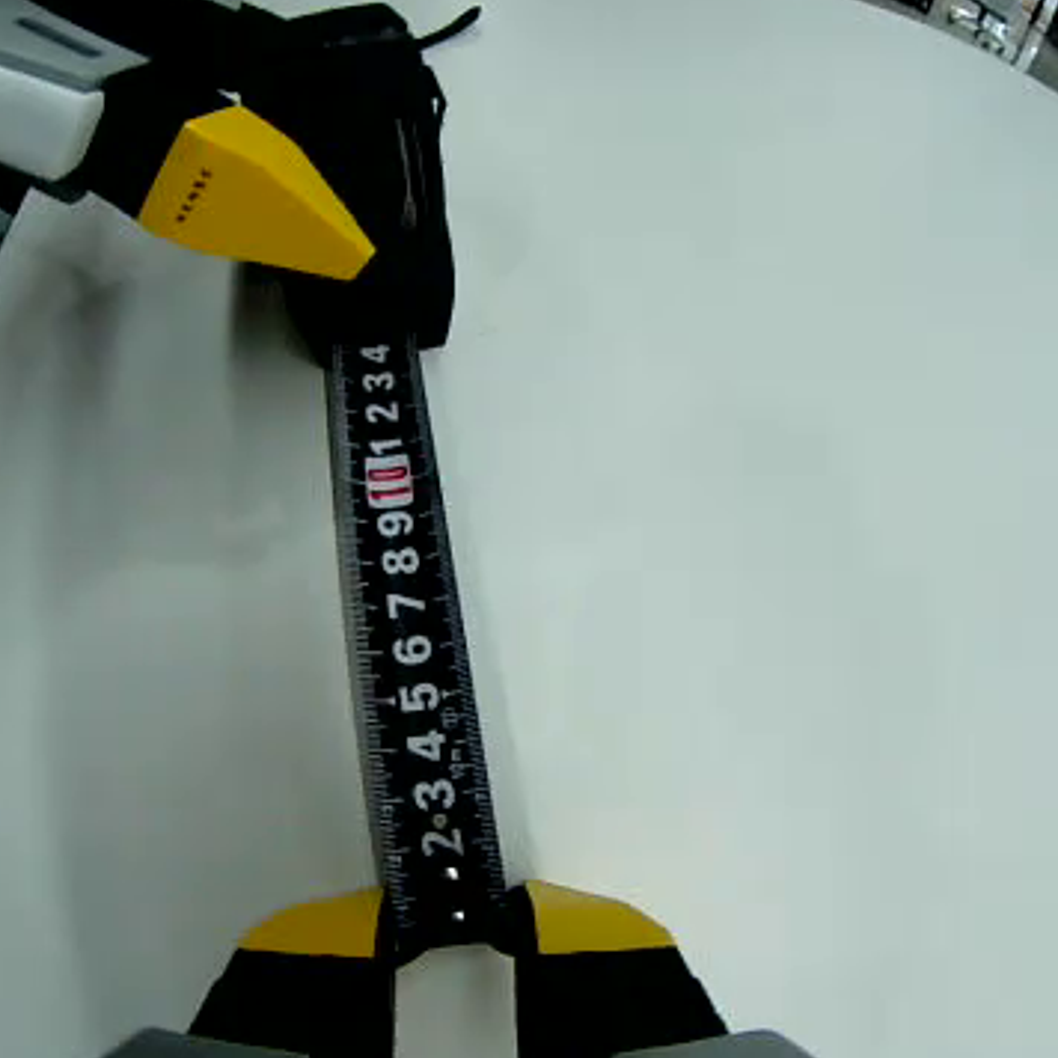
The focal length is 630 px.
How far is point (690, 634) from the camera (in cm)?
14.2
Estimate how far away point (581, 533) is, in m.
0.150
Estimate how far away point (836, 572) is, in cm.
14.4
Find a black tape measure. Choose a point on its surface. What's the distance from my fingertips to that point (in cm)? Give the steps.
Where the fingertips would meet: at (479, 878), depth ≈ 12.5 cm
Black tape measure: at (423, 741), depth ≈ 11.9 cm
Forward = object depth − fingertip depth = 11.9 − 12.5 = -0.6 cm
Right of the fingertips ≈ -1.1 cm
Down from the fingertips ≈ -3.3 cm
Distance = √(forward² + right² + down²) = √((-0.6)² + (-1.1)² + (-3.3)²) = 3.5 cm
